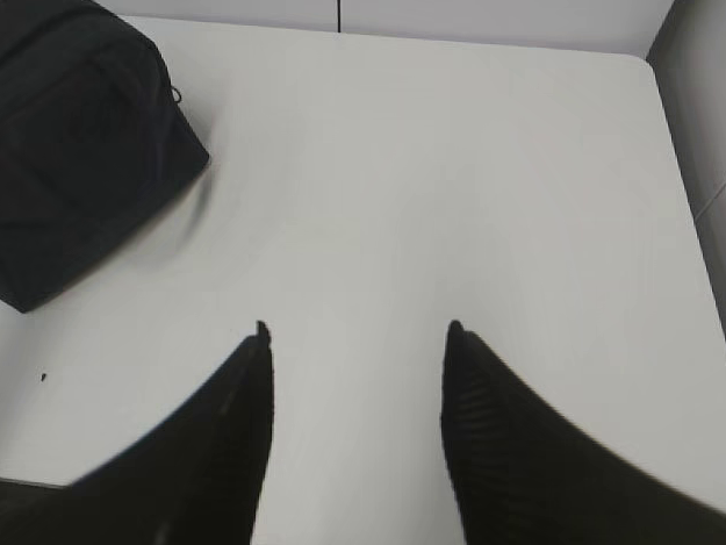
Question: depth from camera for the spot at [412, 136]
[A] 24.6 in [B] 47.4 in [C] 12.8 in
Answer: A

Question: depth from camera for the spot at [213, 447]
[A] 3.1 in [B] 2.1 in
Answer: A

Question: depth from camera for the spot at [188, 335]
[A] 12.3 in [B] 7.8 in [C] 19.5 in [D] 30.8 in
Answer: C

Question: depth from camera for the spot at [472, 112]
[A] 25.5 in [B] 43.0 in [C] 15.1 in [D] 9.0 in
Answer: A

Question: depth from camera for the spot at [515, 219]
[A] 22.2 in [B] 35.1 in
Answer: A

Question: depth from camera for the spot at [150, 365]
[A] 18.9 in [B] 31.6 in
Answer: A

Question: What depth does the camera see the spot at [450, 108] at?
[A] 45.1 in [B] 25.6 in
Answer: B

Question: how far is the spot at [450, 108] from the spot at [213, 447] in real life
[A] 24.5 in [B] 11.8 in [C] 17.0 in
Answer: A

